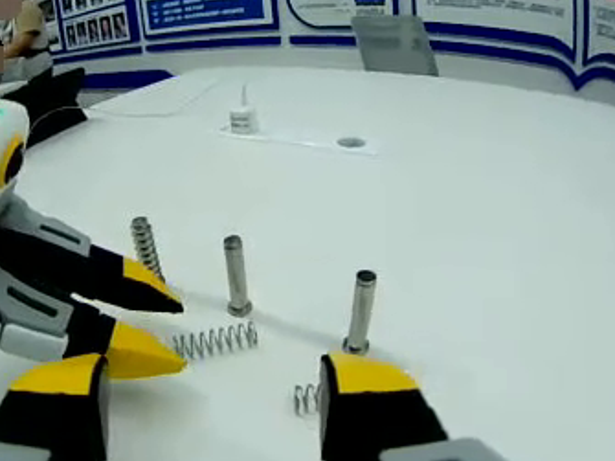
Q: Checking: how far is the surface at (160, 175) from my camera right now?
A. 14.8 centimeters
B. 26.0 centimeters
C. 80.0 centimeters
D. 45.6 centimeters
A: D. 45.6 centimeters
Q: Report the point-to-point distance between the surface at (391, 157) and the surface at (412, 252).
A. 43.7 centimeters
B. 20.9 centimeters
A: B. 20.9 centimeters
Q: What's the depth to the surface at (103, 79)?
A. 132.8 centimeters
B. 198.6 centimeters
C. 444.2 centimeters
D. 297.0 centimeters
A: D. 297.0 centimeters
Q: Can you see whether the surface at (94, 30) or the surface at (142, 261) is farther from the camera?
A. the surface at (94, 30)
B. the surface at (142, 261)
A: A. the surface at (94, 30)
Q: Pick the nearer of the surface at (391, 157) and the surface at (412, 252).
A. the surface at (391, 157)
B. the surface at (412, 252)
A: B. the surface at (412, 252)
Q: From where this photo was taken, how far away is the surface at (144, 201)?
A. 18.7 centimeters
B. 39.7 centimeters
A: B. 39.7 centimeters
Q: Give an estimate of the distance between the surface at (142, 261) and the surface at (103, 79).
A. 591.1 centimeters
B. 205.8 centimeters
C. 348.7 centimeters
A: C. 348.7 centimeters
